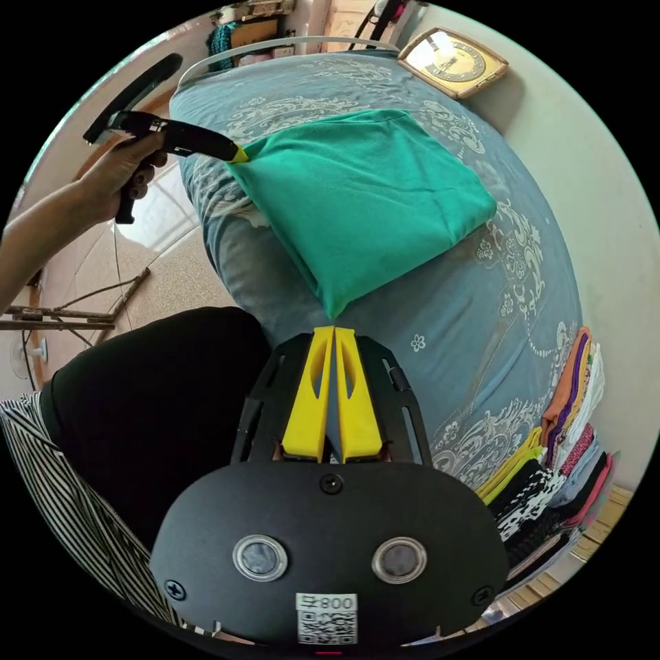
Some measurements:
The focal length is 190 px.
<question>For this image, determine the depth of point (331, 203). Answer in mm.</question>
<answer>roughly 202mm</answer>
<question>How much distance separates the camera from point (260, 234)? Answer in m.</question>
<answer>roughly 0.226m</answer>
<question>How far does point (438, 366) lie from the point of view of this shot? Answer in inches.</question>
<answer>roughly 10.5in</answer>
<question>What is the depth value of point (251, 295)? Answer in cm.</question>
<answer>roughly 23.1cm</answer>
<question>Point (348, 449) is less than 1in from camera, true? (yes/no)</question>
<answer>no</answer>
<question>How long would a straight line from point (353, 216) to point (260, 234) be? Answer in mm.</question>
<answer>roughly 124mm</answer>
